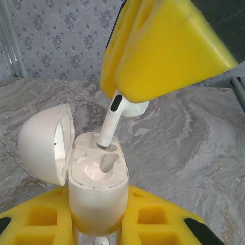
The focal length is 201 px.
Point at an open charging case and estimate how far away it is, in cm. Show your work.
Pixel: (96, 178)
Edges: (38, 113), (122, 213)
Apparent span = √((122 − 38)² + (213 − 113)²) = 131 px
True span ≈ 4.6 cm
Distance from the camera = focal length × true span ÷ apparent span = 201 × 4.6 ÷ 131 = 7.1 cm
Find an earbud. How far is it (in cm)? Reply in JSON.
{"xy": [109, 124], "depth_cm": 8.4}
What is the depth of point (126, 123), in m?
0.42
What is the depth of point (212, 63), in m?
0.07
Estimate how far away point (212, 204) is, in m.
0.26
